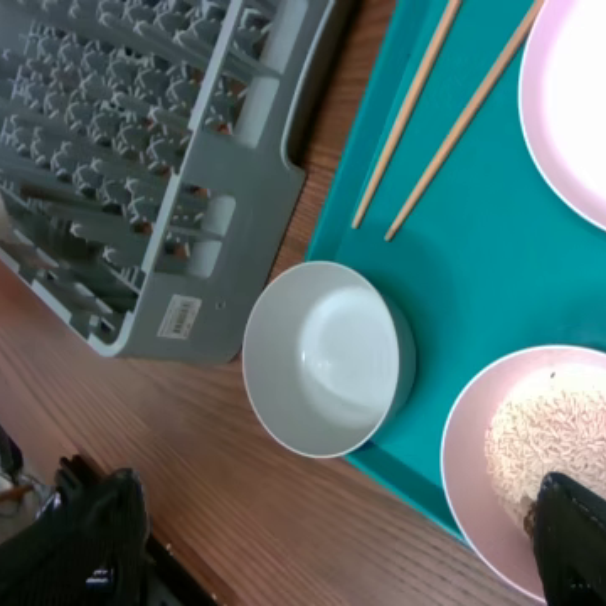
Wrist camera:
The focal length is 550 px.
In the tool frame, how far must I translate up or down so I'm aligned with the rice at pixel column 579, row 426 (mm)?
The up/down move of the end effector in its own frame that lines it up with the rice at pixel column 579, row 426 is 105 mm down.
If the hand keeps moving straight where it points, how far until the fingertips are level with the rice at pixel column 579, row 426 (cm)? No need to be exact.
16 cm along the approach axis.
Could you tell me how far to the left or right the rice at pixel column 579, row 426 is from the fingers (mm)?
125 mm to the right to line up with the rice at pixel column 579, row 426.
